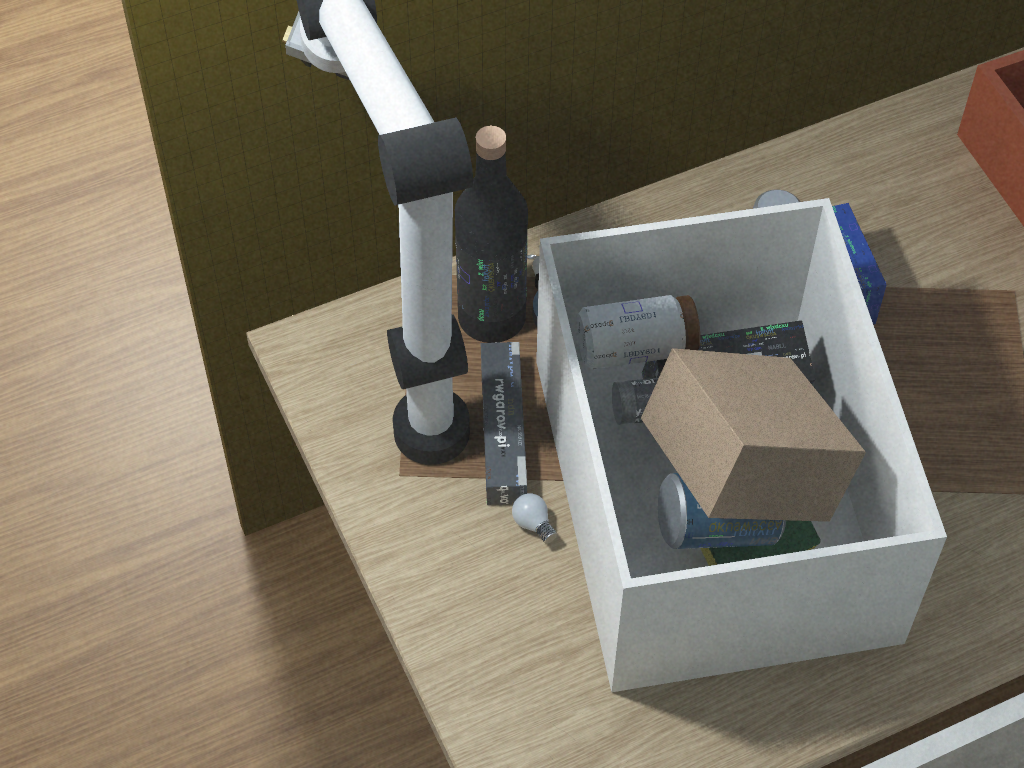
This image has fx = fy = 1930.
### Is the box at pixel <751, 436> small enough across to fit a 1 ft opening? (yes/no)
yes

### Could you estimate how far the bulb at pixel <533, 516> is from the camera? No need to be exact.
Approximately 6 ft.

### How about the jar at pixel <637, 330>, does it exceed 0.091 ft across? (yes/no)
yes

